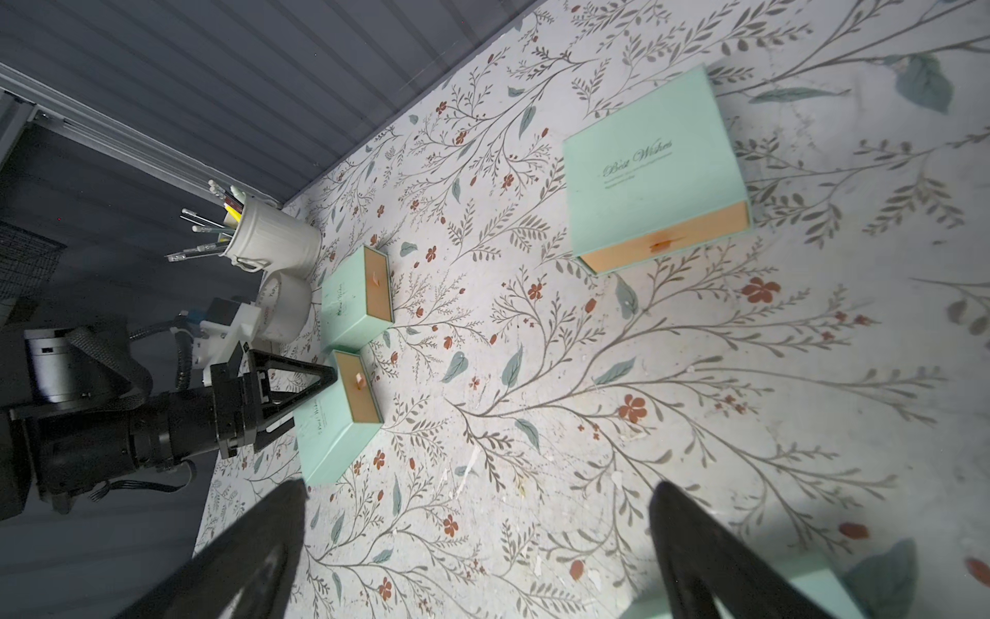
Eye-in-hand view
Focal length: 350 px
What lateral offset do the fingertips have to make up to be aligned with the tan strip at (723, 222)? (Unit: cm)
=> 12.9 right
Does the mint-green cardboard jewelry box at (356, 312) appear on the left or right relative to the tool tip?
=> left
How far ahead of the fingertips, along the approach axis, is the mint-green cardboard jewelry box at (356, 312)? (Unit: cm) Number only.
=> 26.1
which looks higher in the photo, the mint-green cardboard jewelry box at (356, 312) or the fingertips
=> the mint-green cardboard jewelry box at (356, 312)
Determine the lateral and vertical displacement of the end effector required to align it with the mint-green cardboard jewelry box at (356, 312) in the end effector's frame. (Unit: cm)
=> 13.4 left, 8.4 down
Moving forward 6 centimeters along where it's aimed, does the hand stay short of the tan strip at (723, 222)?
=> yes
